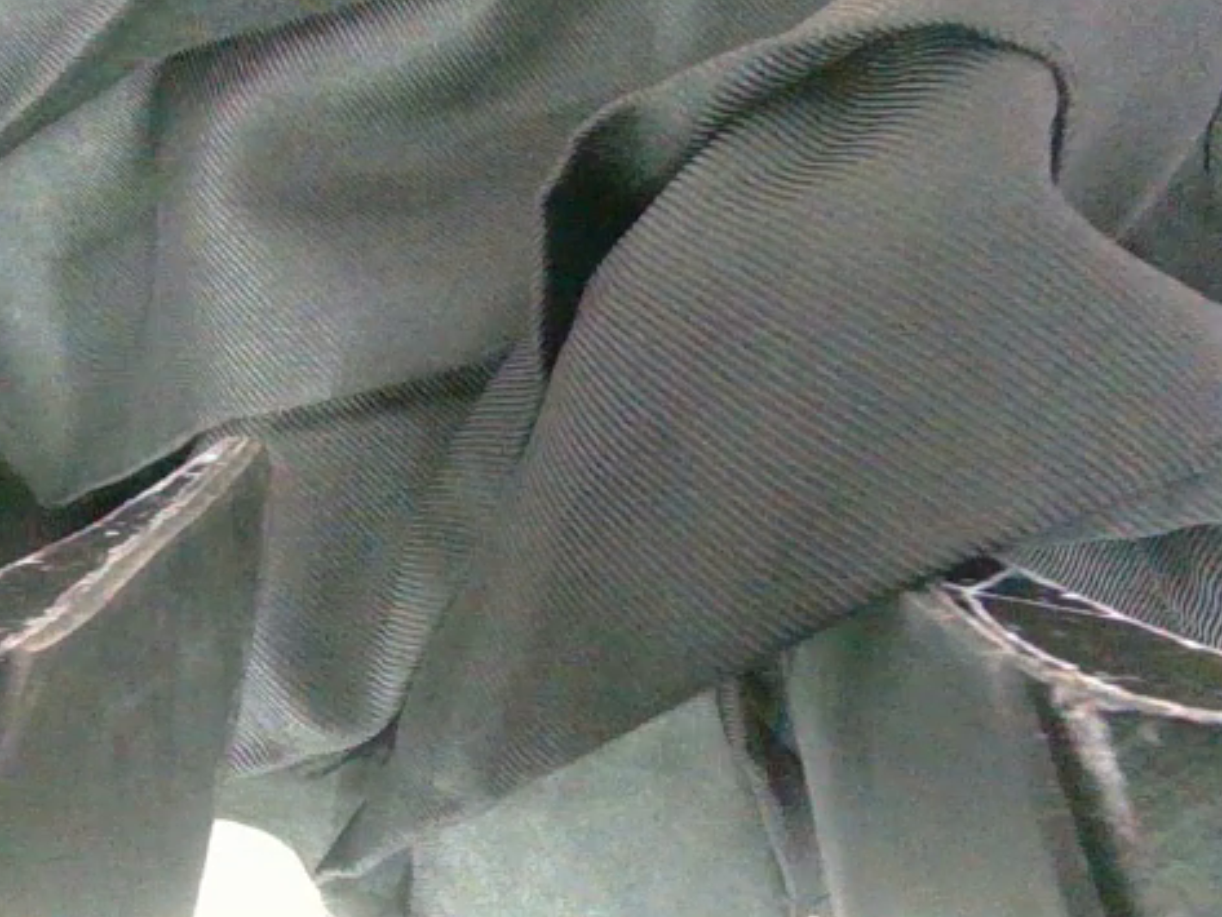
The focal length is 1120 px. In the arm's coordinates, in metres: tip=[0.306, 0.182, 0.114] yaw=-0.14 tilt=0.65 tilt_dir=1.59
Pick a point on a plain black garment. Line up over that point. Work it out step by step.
Plain black garment: pixel (828, 151)
Going straight down, the gripper lands at: (509, 460)
Gap right in the image ≈ 0.038 m
Gap up in the image ≈ 0.042 m
Image right, in the arm's axes = (cos(yaw), sin(yaw)) = (cos(-0.14), sin(-0.14)) = (0.990, -0.140)
Image up, in the arm's axes = (-sin(yaw), cos(yaw)) = (0.140, 0.990)
Move = gap right × image right + gap up × image up = 0.038 × (0.990, -0.140) + 0.042 × (0.140, 0.990) = (0.044, 0.036) m
Goal = tip + move = (0.306, 0.182) + (0.044, 0.036) = (0.350, 0.218) m
Length of the move = √(0.044² + 0.036²) = 0.057 m
Lined up before the move (within 0.02 m)? 0.057 ≥ 0.02, so no
